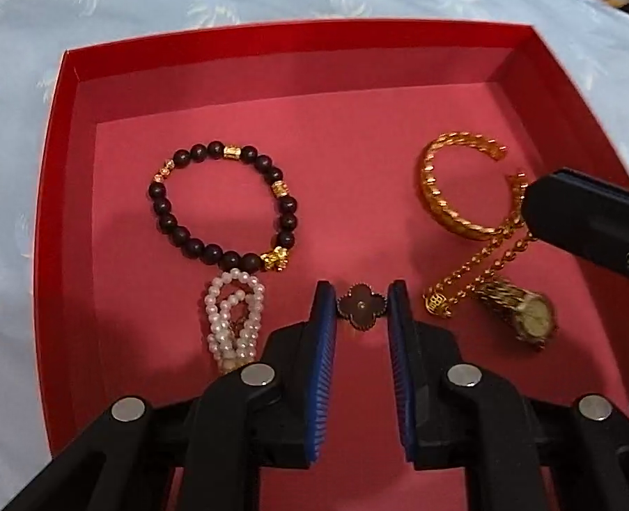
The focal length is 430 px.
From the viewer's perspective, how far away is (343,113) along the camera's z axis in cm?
20.7

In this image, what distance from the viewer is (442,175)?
0.200m

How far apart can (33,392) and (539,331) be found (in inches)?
8.33

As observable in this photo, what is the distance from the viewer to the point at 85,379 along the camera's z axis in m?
0.132

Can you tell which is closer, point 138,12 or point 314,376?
point 314,376

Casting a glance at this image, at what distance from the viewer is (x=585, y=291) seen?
186 millimetres

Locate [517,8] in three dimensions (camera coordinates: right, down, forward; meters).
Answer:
(0.147, -0.177, 0.248)

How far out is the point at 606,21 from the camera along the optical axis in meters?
0.272

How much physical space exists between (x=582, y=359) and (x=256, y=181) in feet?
0.575

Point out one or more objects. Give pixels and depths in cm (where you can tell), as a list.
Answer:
- red box (290, 36): 17.1 cm
- gold chain (471, 273)
- dark bead bracelet (224, 207)
- dark clover charm (360, 305): 13.0 cm
- gold watch (527, 311): 16.5 cm
- gold cuff bangle (461, 189)

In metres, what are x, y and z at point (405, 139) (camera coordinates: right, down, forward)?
(0.046, -0.058, 0.206)

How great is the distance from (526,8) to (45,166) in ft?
1.045

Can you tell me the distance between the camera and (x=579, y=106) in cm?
17.5

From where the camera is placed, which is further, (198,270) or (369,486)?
(198,270)

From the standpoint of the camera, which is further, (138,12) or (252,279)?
(138,12)

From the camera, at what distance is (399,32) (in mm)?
181

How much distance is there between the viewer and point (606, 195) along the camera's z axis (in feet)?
0.293

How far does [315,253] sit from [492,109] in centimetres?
13.8
